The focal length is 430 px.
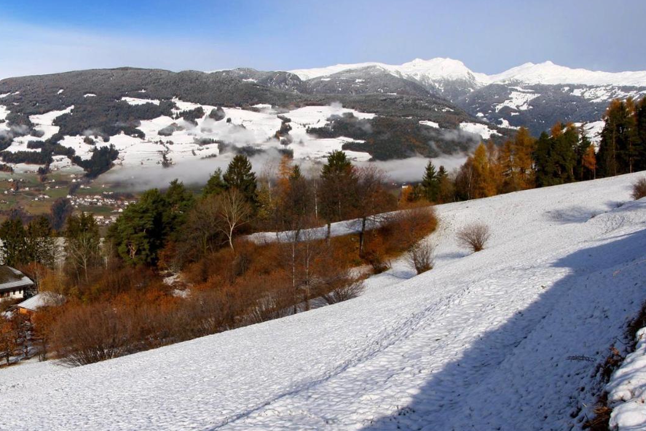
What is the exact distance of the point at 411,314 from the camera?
19.9m

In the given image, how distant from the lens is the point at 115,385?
66.7ft

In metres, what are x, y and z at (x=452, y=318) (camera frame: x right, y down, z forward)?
(5.18, 4.16, 16.78)

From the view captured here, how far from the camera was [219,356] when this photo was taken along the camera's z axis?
72.5ft

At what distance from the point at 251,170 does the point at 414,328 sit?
5170cm

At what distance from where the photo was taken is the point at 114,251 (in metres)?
62.5

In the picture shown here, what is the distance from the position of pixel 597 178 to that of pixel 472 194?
19.4 m

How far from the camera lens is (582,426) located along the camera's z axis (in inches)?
227

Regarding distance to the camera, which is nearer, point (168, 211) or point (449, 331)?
point (449, 331)

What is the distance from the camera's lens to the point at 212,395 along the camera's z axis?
51.9 feet

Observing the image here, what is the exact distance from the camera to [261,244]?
5404 centimetres

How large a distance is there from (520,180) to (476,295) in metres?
55.7

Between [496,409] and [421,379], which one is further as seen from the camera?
[421,379]

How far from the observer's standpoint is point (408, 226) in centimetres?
4704

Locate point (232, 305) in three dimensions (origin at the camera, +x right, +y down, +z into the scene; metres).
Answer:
(-7.72, 7.76, 37.06)

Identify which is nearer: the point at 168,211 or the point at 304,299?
the point at 304,299

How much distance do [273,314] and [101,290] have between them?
29.5 metres

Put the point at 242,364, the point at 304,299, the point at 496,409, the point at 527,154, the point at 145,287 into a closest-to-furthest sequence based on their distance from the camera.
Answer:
the point at 496,409, the point at 242,364, the point at 304,299, the point at 145,287, the point at 527,154

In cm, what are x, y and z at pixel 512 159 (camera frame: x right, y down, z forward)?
(3128, -916, 6928)

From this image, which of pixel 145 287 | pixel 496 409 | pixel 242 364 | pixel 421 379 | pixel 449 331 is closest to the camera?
pixel 496 409

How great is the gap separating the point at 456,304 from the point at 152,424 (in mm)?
12395

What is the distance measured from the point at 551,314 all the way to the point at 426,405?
5.61 meters

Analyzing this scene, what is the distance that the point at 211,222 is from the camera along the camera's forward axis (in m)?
54.6
